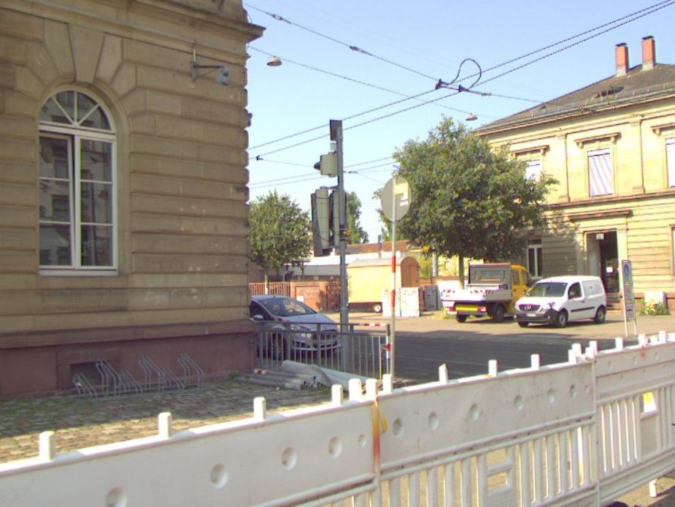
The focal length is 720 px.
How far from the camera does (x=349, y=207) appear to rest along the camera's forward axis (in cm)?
1435

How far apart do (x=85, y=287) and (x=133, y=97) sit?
9.66 ft

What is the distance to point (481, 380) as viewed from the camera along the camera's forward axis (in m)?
12.2

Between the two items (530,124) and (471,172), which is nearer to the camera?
(471,172)

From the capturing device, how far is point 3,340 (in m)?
9.22

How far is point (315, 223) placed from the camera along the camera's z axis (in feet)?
46.5

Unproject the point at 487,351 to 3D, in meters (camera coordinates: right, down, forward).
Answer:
(3.43, 2.17, 17.20)

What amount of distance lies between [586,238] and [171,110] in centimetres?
2952

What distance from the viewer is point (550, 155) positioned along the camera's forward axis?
3844cm

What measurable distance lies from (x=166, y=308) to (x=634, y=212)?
29.4m

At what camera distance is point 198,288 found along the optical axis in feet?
38.3

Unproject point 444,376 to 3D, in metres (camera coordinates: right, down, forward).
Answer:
(1.80, 2.03, 12.67)

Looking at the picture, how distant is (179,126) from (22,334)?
4067mm

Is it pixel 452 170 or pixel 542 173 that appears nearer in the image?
pixel 452 170

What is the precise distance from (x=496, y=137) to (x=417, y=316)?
460 inches

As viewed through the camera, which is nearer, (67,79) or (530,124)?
(67,79)

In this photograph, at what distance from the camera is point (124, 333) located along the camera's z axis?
10.5 metres

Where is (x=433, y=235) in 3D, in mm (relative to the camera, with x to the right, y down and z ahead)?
(4251, -774, 33383)

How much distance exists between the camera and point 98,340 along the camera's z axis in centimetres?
1026

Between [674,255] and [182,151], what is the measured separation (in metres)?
28.6

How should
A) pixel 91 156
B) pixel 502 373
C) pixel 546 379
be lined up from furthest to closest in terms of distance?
pixel 91 156 → pixel 502 373 → pixel 546 379

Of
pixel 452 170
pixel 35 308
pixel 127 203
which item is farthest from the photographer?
pixel 452 170

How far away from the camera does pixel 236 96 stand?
12420mm
